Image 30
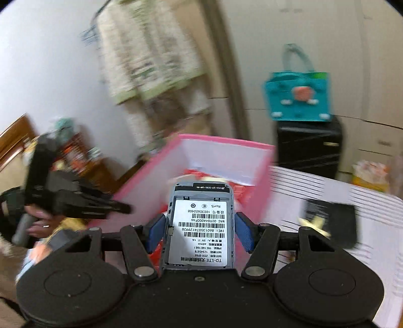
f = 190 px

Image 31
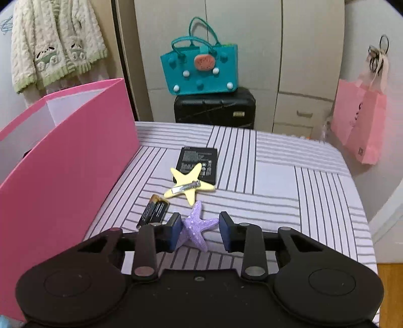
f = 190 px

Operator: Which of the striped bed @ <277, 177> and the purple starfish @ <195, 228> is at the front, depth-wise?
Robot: the purple starfish
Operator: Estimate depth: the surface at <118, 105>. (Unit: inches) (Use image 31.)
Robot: 8.2 inches
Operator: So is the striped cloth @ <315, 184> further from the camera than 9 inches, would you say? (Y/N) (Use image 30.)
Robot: Y
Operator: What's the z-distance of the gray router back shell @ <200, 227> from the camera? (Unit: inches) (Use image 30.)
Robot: 5.1 inches
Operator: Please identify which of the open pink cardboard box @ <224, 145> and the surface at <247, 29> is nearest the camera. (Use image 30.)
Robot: the open pink cardboard box @ <224, 145>
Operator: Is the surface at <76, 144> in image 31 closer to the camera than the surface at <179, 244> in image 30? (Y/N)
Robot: N
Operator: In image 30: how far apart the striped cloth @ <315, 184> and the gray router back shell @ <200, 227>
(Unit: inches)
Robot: 12.9 inches
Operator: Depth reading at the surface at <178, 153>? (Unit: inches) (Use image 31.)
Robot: 10.4 inches
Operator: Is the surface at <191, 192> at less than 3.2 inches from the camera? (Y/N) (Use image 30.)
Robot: N
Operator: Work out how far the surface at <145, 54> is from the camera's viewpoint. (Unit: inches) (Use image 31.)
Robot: 32.0 inches
